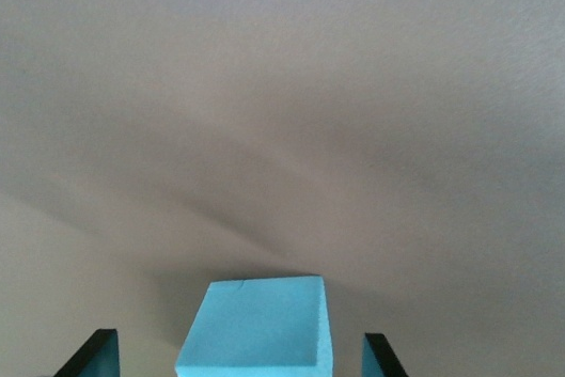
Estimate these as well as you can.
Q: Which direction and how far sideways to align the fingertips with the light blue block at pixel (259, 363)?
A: Right by 7 millimeters.
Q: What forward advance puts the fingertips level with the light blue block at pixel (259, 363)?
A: 6 millimeters.
